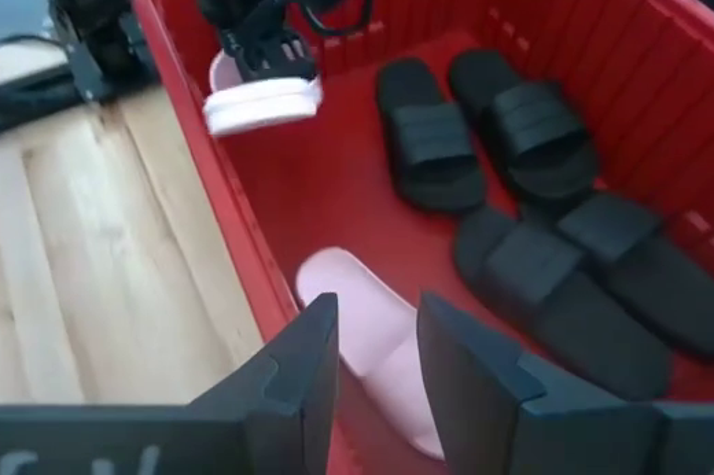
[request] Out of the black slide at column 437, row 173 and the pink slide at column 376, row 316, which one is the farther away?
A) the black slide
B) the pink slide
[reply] A) the black slide
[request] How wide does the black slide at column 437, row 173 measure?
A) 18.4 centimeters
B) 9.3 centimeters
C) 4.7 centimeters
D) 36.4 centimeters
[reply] B) 9.3 centimeters
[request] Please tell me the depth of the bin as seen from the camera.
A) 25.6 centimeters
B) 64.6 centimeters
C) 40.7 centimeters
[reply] C) 40.7 centimeters
